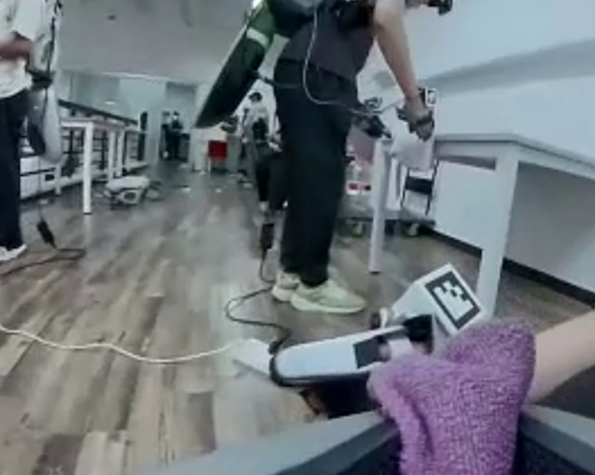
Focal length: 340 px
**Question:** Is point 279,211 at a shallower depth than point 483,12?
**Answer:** no

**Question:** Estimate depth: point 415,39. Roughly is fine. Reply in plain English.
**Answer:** Seen from the camera, point 415,39 lies at a depth of 2.9 m.

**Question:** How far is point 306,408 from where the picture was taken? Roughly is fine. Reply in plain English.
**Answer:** Point 306,408 has a depth from the camera of 0.8 m.

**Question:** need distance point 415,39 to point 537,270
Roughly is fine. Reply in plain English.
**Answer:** Point 415,39 and point 537,270 sit about 2.5 m from each other.

